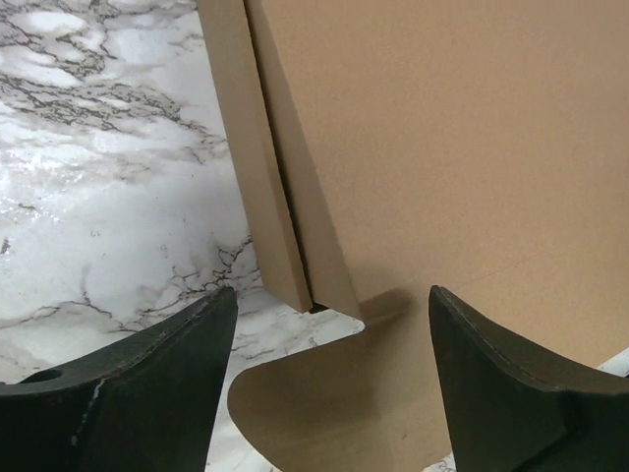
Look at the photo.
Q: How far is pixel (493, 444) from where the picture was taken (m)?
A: about 0.080 metres
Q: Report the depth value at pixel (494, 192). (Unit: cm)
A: about 17.3 centimetres
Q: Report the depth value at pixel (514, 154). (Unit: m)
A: about 0.180 metres
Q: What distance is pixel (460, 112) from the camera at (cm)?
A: about 17.4 centimetres
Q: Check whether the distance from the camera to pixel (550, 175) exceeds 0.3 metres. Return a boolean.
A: false
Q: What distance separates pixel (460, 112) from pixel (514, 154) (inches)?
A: about 1.2 inches
